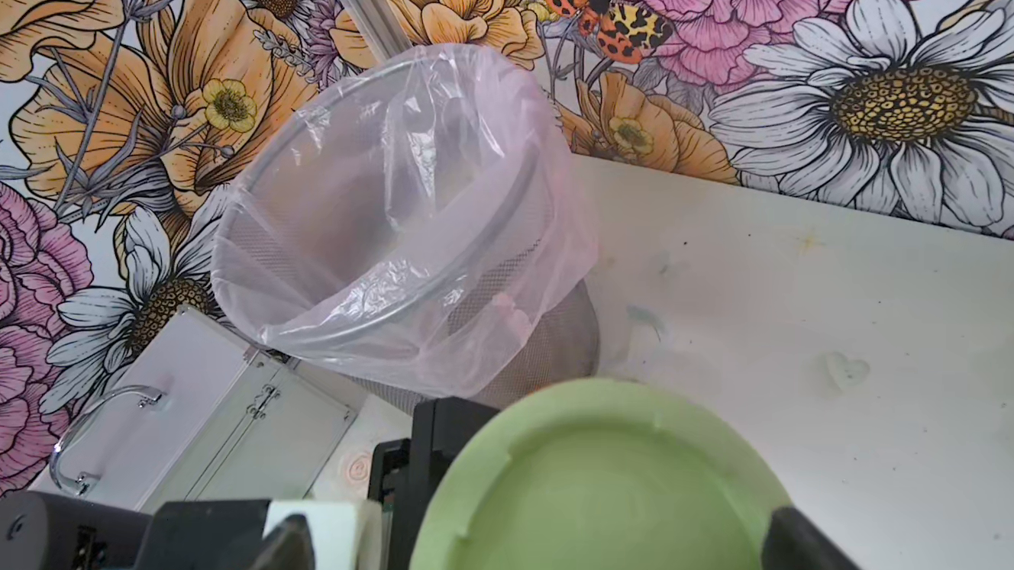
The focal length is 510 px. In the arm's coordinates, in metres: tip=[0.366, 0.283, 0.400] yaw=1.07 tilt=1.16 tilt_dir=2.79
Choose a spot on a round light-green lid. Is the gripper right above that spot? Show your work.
Round light-green lid: at (600, 536)
Where the gripper would land: (558, 544)
Gap right in the image ≈ 0.008 m
Gap up in the image ≈ 0.001 m
Image right, in the arm's axes = (cos(yaw), sin(yaw)) = (cos(1.07), sin(1.07)) = (0.480, 0.877)
Image up, in the arm's axes = (-sin(yaw), cos(yaw)) = (-0.877, 0.480)
Move = gap right × image right + gap up × image up = 0.008 × (0.480, 0.877) + 0.001 × (-0.877, 0.480) = (0.003, 0.007) m
Goal = tip + move = (0.366, 0.283) + (0.003, 0.007) = (0.369, 0.290) m
Length of the move = √(0.003² + 0.007²) = 0.008 m
Lined up (within 0.02 m)? 0.008 < 0.02, so yes
